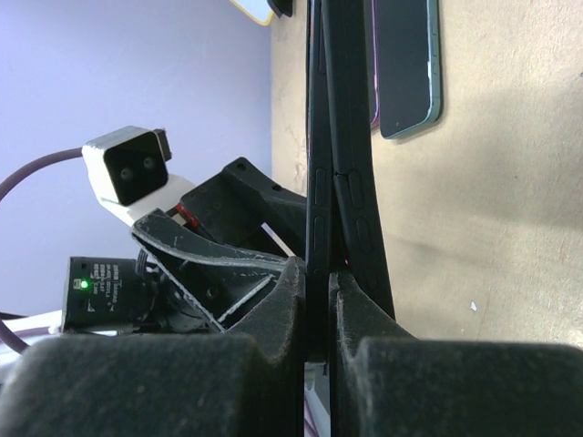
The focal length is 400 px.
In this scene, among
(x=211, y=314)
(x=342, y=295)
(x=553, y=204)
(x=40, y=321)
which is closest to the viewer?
(x=342, y=295)

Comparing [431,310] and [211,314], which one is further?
[431,310]

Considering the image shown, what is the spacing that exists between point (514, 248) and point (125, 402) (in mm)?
214

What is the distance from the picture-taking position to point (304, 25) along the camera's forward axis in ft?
1.744

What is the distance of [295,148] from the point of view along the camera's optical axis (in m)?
0.602

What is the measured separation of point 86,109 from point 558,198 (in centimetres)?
74.4

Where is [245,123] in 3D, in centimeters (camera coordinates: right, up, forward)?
(-8.8, 18.5, 78.1)

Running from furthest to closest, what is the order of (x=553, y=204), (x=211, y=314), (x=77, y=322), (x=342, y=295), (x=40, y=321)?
(x=40, y=321)
(x=77, y=322)
(x=211, y=314)
(x=553, y=204)
(x=342, y=295)

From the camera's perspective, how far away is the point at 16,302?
72.7 centimetres

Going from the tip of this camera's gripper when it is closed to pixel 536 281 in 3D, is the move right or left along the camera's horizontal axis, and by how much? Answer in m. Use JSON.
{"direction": "right", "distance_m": 0.112}

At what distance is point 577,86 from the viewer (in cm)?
16.3

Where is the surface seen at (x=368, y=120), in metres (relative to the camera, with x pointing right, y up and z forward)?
(0.022, 0.028, 0.114)

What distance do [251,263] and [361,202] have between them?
11.1 centimetres

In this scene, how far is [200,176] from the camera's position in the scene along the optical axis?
77.6cm

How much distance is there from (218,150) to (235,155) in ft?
0.111

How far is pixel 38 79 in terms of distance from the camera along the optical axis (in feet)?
2.268

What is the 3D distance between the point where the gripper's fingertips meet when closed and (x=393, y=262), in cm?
19.4

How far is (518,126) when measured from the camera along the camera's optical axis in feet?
0.641

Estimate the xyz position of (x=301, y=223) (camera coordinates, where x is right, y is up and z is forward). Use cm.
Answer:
(0.7, -0.3, 26.8)

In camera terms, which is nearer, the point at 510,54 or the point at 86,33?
the point at 510,54

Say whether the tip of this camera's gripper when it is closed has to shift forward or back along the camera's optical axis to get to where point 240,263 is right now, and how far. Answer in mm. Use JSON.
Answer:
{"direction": "forward", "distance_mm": 68}

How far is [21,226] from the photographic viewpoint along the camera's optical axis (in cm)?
71.4

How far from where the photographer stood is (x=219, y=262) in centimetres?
22.1

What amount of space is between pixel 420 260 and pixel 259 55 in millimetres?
608

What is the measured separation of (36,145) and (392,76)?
652 mm

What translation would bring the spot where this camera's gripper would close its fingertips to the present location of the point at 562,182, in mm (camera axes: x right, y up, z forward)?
(114, 34, 23)
